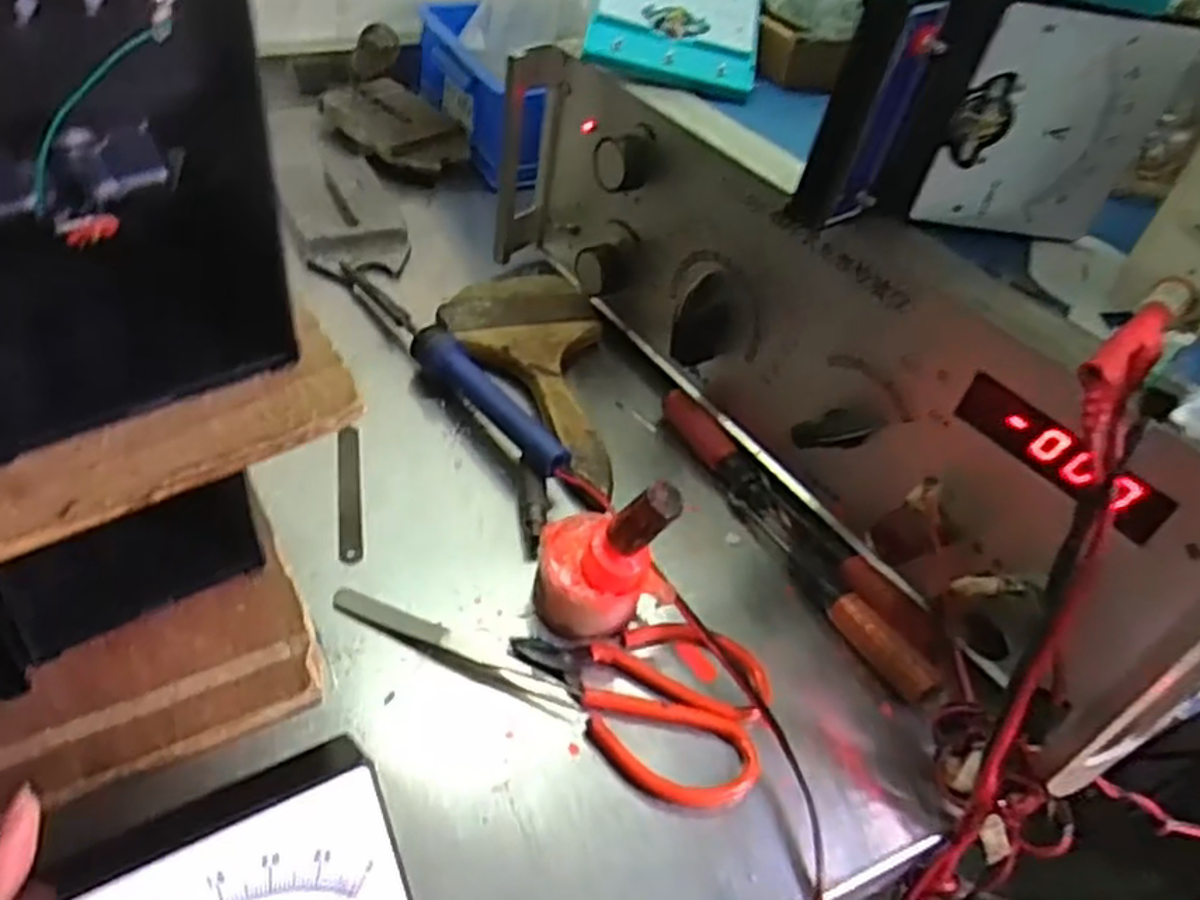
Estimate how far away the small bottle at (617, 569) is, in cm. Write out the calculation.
Opposite edges: (660, 480), (592, 639)
Actual span across the view ≈ 7.4 cm
Span in the image = √((660 − 592)² + (639 − 480)²) = 173 px
Focal length ≈ 860 px
Depth = focal length × actual span ÷ span in the image = 860 × 7.4 ÷ 173 = 36.8 cm
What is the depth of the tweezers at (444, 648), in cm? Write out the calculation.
Opposite edges: (333, 594), (586, 718)
Actual span across the view ≈ 12.2 cm
Span in the image = √((586 − 333)² + (718 − 594)²) = 282 px
Depth = focal length × actual span ÷ span in the image = 860 × 12.2 ÷ 282 = 37.2 cm
